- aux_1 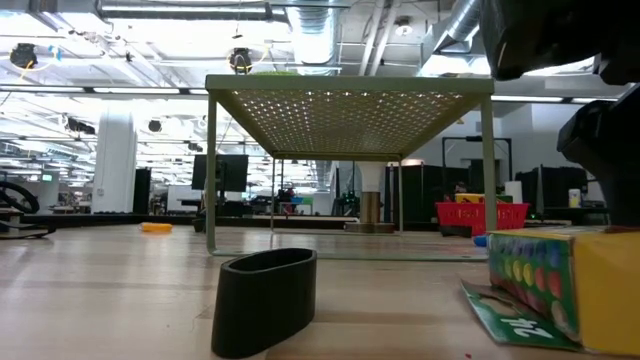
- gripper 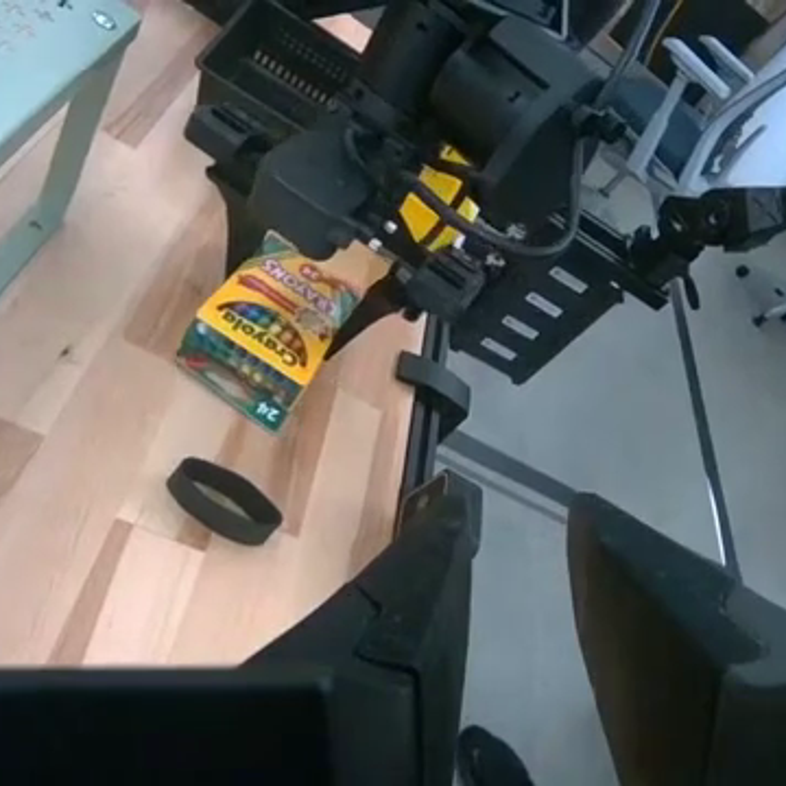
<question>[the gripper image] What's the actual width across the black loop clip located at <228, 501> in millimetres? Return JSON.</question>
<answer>{"value_mm": 29}</answer>
